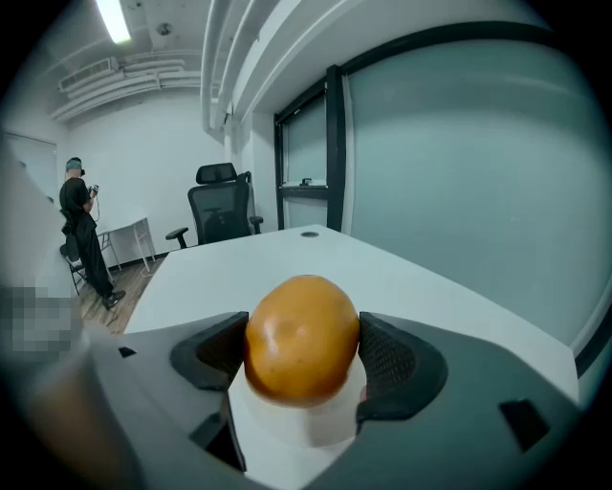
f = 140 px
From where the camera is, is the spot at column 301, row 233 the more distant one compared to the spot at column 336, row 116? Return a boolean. False
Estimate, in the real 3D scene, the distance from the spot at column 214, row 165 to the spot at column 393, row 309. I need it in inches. 60.8
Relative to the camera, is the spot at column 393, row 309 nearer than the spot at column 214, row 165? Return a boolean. True
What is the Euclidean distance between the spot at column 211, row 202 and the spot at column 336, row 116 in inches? 45.6
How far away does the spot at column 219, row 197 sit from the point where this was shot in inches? 44.1
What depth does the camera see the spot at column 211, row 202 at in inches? 43.3
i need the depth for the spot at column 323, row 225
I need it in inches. 50.1
